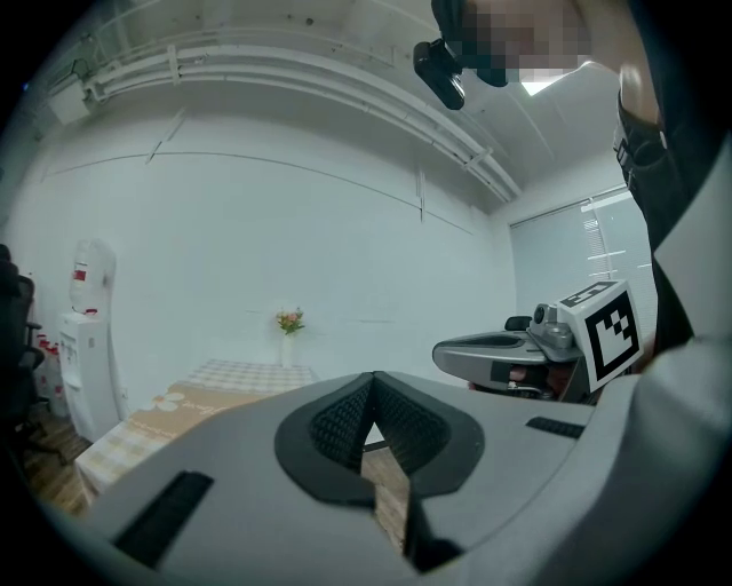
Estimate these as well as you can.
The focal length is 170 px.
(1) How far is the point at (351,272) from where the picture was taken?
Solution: 1.19 m
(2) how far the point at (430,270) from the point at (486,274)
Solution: 1.08 m
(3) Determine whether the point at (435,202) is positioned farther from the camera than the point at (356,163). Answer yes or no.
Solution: yes
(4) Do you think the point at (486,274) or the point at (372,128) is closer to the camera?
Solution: the point at (372,128)
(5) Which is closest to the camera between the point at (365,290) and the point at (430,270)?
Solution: the point at (365,290)
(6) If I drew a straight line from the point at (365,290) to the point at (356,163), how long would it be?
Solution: 1.12 m
